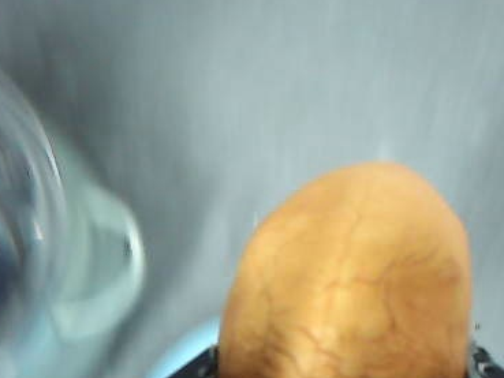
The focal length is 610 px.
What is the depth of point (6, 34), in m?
0.482
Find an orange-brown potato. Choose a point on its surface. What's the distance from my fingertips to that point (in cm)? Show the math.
Where the fingertips would meet: at (339, 361), depth ≈ 13.4 cm
Orange-brown potato: at (346, 329), depth ≈ 9.5 cm
Ahead = object depth − fingertip depth = 9.5 − 13.4 = -3.9 cm
Right of the fingertips ≈ 0.1 cm
Down from the fingertips ≈ -1.2 cm
Total distance = √(ahead² + right² + down²) = √((-3.9)² + 0.1² + (-1.2)²) = 4.1 cm
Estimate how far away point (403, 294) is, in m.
0.102
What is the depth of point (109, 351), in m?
0.427
